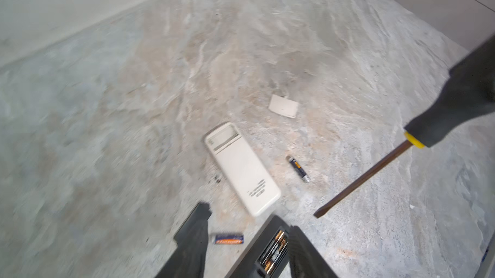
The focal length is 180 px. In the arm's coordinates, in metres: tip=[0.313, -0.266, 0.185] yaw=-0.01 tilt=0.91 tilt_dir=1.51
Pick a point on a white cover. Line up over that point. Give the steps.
White cover: pixel (284, 106)
Spot straight below the gripper: (237, 223)
Offset right in the picture: about 0.081 m
Offset up in the picture: about 0.174 m
Picture right, in the arm's axes = (cos(yaw), sin(yaw)) = (cos(-0.01), sin(-0.01)) = (1.000, -0.010)
Picture up, in the arm's axes = (-sin(yaw), cos(yaw)) = (0.010, 1.000)
Move = offset right * picture right + offset up * picture up = 0.081 * (1.000, -0.010) + 0.174 * (0.010, 1.000) = (0.083, 0.173) m
Target = tip + move = (0.313, -0.266) + (0.083, 0.173) = (0.396, -0.093) m
Length of the move = sqrt(0.083^2 + 0.173^2) = 0.192 m
Already lined up (within 0.02 m)? 0.192 >= 0.02, so no
